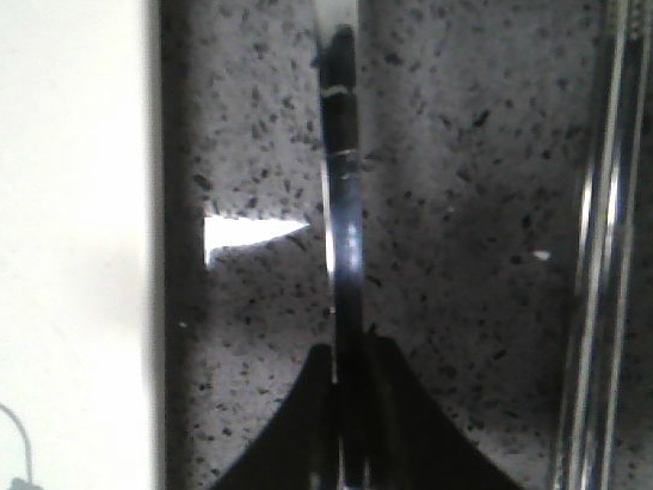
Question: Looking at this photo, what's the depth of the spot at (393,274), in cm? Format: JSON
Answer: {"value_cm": 13.0}

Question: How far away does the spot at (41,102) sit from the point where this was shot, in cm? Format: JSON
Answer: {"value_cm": 13.1}

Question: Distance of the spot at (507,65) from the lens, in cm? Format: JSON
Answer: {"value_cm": 11.5}

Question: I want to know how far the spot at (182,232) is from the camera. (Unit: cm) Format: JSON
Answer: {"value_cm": 13.5}

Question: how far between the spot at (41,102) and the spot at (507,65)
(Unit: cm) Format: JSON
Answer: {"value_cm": 10.0}

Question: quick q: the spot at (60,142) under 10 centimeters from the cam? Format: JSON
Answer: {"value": false}

